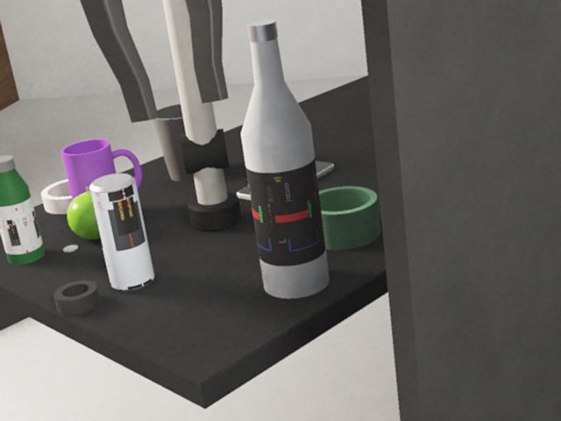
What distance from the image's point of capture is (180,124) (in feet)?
4.503

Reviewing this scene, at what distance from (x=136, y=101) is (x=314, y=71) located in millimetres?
4125

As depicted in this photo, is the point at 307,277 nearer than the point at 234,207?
Yes

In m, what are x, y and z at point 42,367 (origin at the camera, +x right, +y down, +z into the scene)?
(-0.602, 0.396, 2.280)

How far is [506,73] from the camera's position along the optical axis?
632mm

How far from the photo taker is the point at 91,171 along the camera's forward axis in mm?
1261

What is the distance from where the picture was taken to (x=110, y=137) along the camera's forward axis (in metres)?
4.169

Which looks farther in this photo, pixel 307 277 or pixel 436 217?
pixel 307 277

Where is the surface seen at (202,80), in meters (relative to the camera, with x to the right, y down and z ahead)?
(-0.058, -0.097, 0.672)

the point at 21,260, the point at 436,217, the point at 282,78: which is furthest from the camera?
the point at 21,260

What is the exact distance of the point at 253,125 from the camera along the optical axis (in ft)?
3.102

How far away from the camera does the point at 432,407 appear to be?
0.645 meters

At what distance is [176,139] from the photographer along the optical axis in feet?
4.543

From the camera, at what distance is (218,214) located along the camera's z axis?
1202mm

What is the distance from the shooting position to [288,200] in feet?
3.156

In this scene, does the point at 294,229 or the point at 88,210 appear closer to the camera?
the point at 294,229

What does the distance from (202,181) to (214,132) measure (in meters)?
0.067

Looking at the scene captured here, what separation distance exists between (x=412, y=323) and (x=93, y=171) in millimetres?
753

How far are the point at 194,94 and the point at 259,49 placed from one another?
244mm

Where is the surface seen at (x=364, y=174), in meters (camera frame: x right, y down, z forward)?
(0.125, -0.053, 1.343)

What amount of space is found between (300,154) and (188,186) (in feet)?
1.555

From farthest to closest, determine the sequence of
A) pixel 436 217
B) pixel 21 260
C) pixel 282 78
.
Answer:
pixel 21 260 > pixel 282 78 > pixel 436 217

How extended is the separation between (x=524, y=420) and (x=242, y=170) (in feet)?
2.528
